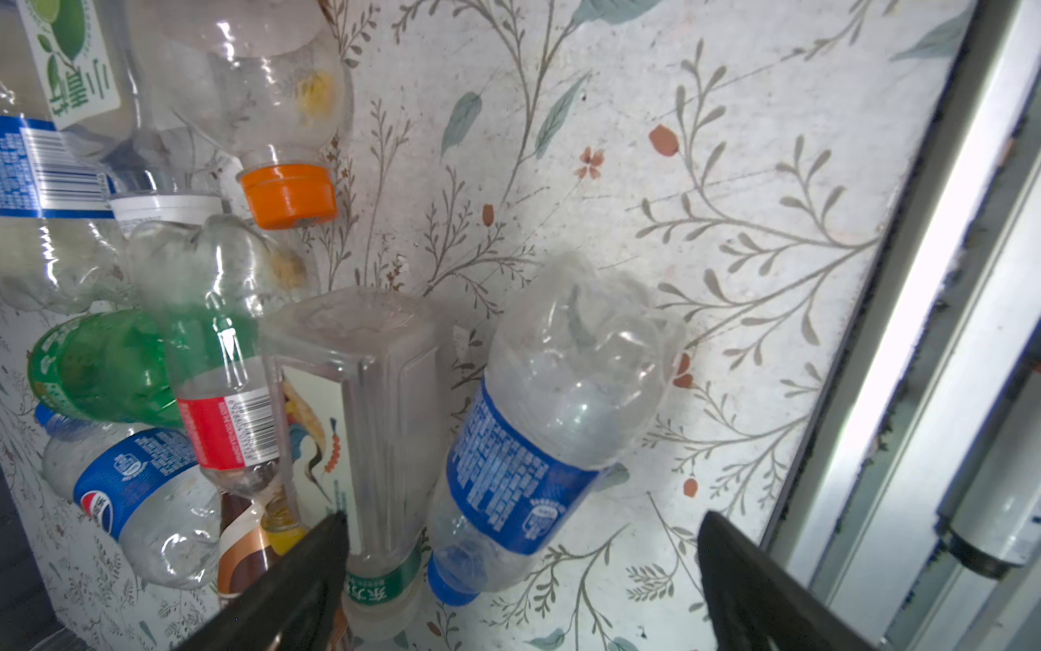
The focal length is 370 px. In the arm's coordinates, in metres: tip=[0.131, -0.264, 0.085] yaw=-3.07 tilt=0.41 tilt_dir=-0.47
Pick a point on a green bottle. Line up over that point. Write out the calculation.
Green bottle: pixel (99, 376)
Where the gripper would land: (540, 486)
Offset right in the picture ≈ -0.222 m
Offset up in the picture ≈ 0.006 m
Picture right, in the arm's axes = (cos(yaw), sin(yaw)) = (cos(-3.07), sin(-3.07)) = (-0.997, -0.072)
Picture up, in the arm's axes = (-sin(yaw), cos(yaw)) = (0.072, -0.997)
Move = offset right × picture right + offset up × picture up = -0.222 × (-0.997, -0.072) + 0.006 × (0.072, -0.997) = (0.222, 0.010) m
New position = tip + move = (0.131, -0.264) + (0.222, 0.010) = (0.353, -0.254) m
Distance to move = √(0.222² + 0.010²) = 0.222 m
Lined up before moving (within 0.02 m)? 0.222 ≥ 0.02, so no
